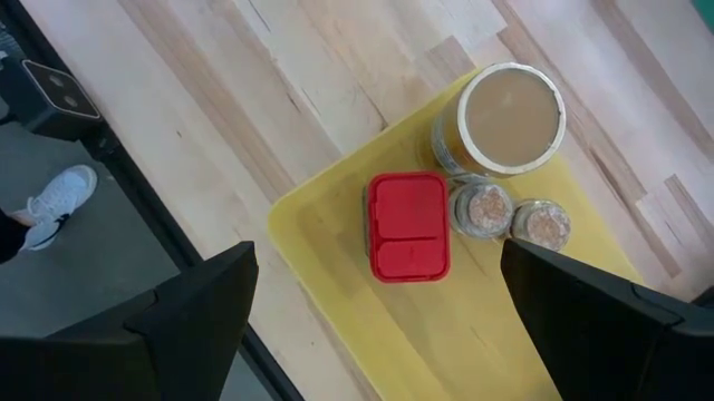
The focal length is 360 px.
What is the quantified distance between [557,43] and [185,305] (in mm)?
343

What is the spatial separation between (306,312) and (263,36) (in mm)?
229

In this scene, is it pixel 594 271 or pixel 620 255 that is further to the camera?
pixel 620 255

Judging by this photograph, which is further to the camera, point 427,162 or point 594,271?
point 427,162

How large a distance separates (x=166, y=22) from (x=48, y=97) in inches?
4.20

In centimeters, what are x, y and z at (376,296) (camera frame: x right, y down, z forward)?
(1.8, 8.0, 29.6)

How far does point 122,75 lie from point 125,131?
0.047m

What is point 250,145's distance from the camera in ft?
0.970

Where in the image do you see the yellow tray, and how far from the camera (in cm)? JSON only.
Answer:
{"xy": [336, 224], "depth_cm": 29.6}

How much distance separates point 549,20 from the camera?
302 mm

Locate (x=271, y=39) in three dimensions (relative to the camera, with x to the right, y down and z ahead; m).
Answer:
(-0.068, -0.131, 0.297)

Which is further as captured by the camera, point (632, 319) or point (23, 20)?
point (23, 20)

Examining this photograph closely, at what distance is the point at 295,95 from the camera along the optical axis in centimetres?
29.7

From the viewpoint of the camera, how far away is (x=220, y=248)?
0.294 metres

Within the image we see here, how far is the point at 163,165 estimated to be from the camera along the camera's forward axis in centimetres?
29.4

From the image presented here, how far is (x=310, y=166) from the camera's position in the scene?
0.297 meters

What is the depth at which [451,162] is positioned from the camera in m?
0.221

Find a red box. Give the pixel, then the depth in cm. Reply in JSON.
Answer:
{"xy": [409, 226], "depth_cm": 21.5}

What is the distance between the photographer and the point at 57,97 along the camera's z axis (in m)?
0.249
